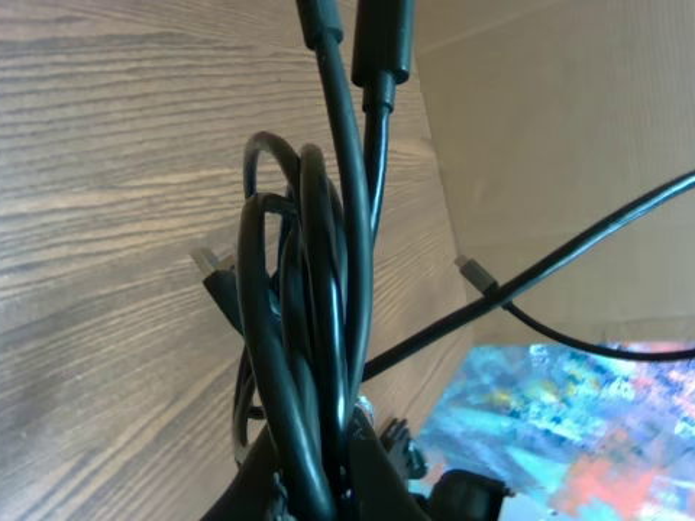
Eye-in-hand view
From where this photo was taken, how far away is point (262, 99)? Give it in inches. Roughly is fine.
Approximately 19 in
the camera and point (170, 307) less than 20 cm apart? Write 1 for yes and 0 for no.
0
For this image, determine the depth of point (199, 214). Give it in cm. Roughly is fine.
Approximately 40 cm
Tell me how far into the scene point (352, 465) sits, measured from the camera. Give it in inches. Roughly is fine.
Approximately 3 in
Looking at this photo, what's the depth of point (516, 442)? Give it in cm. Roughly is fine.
Approximately 105 cm
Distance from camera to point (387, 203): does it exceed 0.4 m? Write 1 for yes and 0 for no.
1
